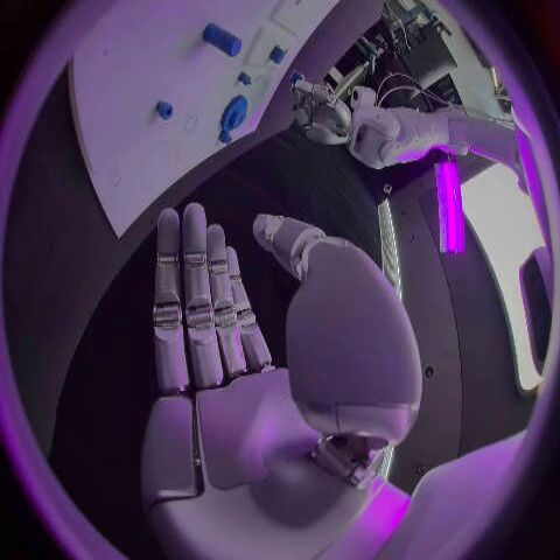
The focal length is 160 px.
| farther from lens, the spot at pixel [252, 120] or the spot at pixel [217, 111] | the spot at pixel [252, 120] |
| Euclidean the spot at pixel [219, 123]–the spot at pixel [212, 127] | 1.6 centimeters |
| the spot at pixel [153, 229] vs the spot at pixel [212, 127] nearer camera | the spot at pixel [212, 127] |
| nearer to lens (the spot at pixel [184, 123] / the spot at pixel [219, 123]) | the spot at pixel [184, 123] |
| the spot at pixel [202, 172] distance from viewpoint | 30.8 centimeters |
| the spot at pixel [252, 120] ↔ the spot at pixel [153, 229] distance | 29.3 centimeters |
